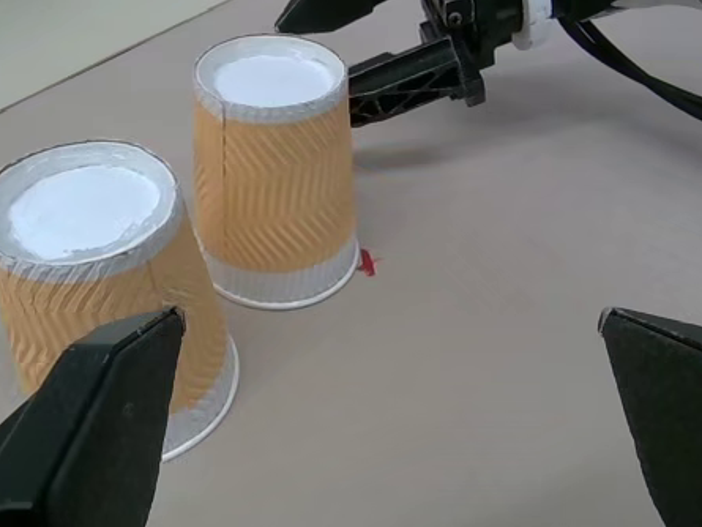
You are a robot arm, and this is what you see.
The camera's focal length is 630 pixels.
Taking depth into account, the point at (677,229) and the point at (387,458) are 18.2 cm apart.
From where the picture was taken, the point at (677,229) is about 29.1 cm away.
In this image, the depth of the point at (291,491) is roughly 19.4 cm.
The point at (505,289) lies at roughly 25.9 cm from the camera.
